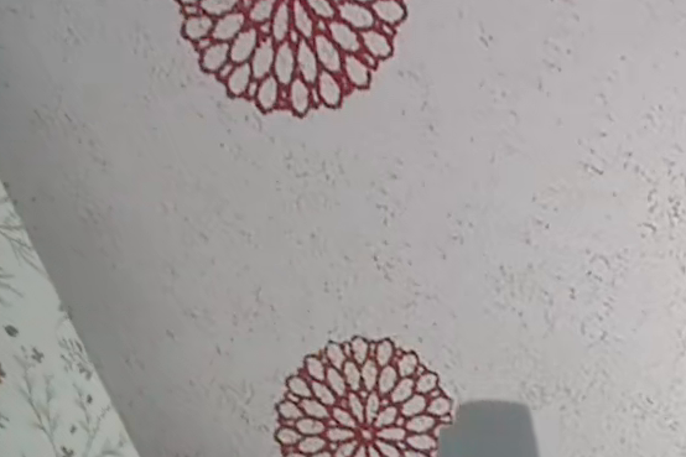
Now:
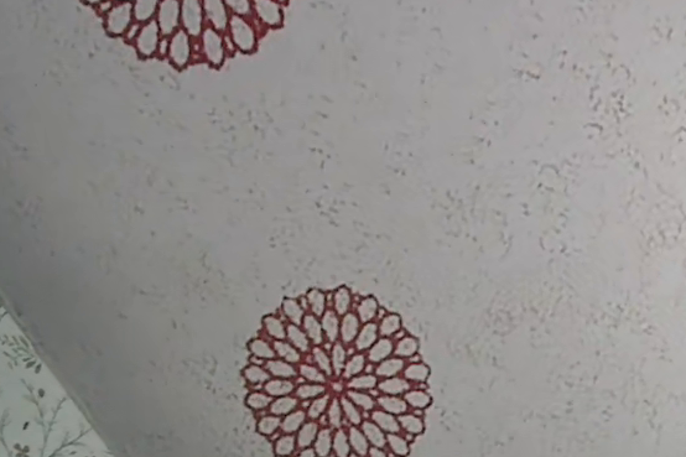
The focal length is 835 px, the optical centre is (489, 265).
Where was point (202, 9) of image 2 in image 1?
[295, 60]
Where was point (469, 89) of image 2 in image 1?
[536, 173]
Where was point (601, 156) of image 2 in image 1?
[650, 254]
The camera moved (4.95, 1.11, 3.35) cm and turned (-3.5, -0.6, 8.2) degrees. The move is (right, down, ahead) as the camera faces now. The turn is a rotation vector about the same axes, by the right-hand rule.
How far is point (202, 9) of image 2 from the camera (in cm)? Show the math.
Same point in image 1: (295, 60)
Lens distortion: small, but non-square pixels can throw off triangulation
Depth by eye: about 67.8 cm
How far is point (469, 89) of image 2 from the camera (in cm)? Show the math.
Same point in image 1: (536, 173)
Lens distortion: small, but non-square pixels can throw off triangulation
Depth by eye: about 67.0 cm
